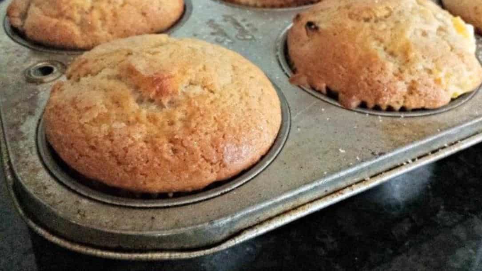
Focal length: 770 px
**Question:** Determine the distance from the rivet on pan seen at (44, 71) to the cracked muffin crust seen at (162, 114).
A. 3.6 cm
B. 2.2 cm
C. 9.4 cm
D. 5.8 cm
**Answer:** D

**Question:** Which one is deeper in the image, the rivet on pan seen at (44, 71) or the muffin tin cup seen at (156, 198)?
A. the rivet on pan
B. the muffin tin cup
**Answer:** A

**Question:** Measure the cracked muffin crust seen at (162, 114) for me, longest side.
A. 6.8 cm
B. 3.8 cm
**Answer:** A

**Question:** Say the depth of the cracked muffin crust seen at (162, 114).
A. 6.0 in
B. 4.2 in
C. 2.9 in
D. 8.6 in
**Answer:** D

